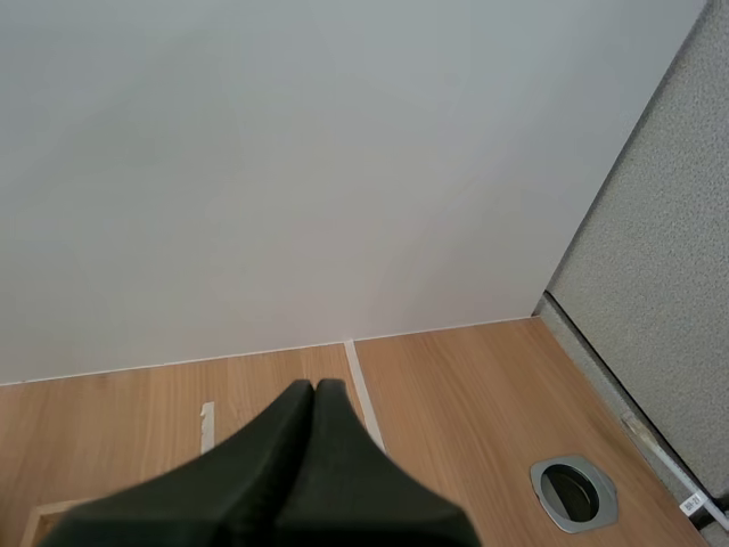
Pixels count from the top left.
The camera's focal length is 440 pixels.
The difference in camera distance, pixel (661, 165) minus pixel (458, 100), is two inches.
